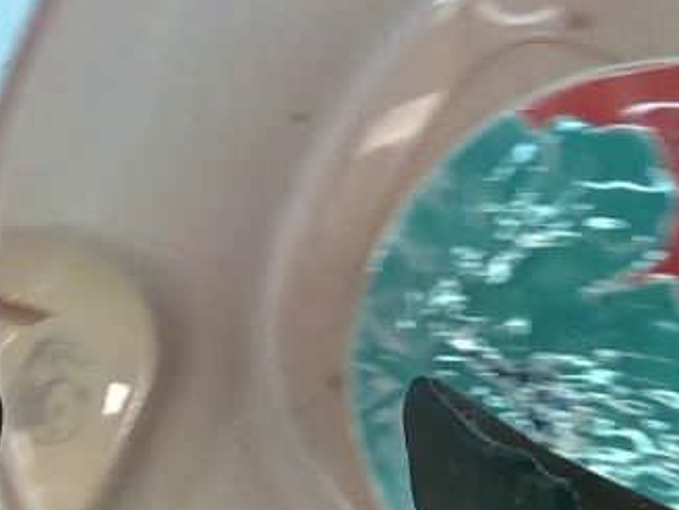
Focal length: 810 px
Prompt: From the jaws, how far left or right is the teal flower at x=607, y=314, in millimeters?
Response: 137 to the right

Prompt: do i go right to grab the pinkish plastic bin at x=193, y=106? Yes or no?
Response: No.

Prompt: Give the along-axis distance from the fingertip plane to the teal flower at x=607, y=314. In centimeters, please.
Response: 9.7

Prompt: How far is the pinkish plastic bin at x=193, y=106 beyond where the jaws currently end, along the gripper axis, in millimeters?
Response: 265

